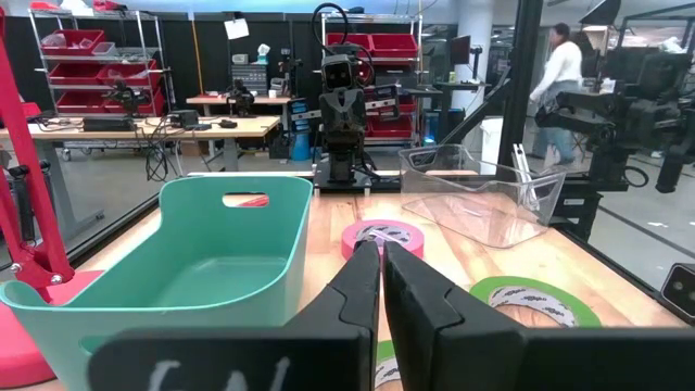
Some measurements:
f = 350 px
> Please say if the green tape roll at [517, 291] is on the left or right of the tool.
right
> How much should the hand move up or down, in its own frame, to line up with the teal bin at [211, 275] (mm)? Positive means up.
-187
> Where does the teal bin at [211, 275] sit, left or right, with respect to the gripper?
left
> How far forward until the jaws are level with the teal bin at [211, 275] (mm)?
287
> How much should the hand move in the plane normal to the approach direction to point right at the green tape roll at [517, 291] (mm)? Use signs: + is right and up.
(175, -174)
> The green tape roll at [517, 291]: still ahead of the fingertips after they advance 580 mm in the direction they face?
no
